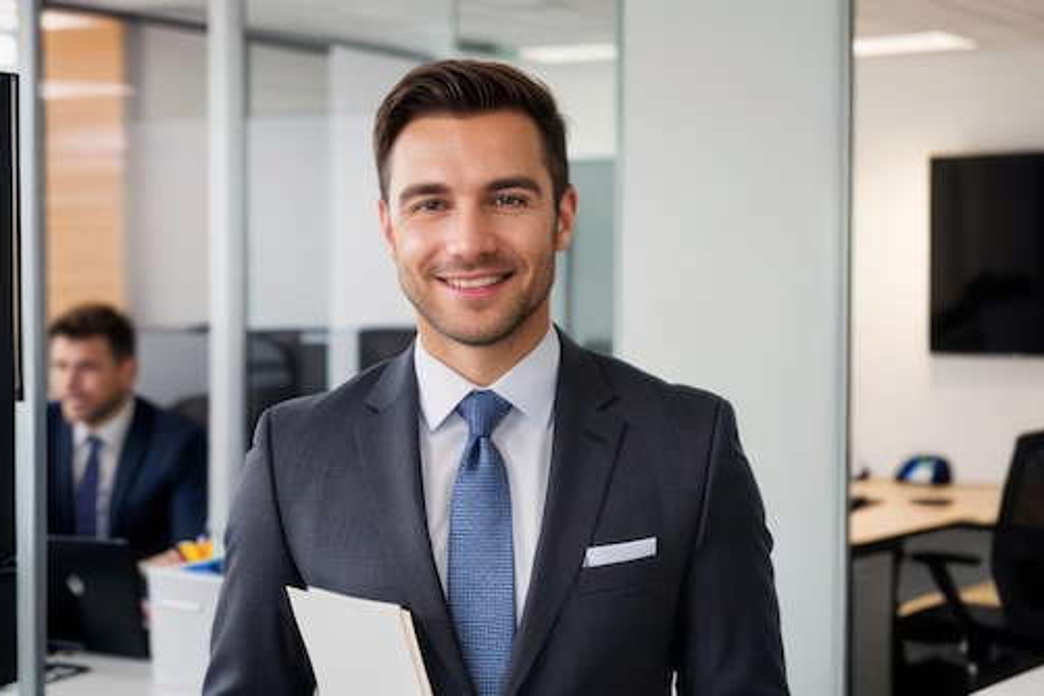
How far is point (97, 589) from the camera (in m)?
3.924
